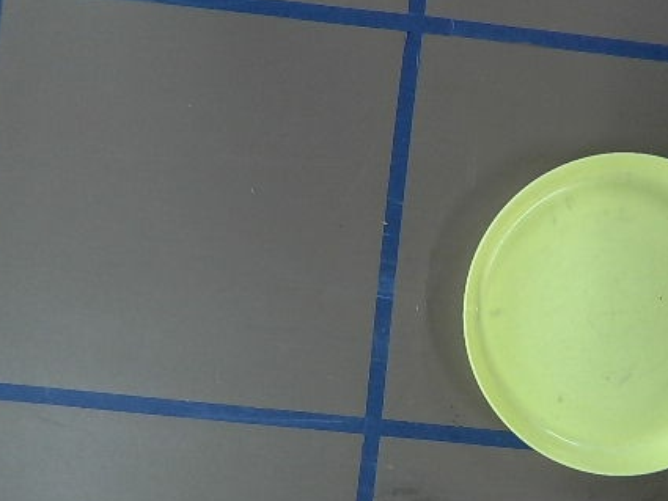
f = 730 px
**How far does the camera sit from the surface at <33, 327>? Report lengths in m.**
It's about 0.428 meters away.

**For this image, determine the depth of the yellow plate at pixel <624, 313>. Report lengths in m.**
Approximately 0.416 meters.

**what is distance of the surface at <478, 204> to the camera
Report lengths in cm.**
The depth is 42.3 centimeters.

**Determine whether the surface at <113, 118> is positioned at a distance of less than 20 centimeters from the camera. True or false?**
false

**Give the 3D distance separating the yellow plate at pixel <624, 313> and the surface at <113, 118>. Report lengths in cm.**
Straight line: 31.7 centimeters.

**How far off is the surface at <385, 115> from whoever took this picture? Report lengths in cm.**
I'd say 42.7 centimeters.

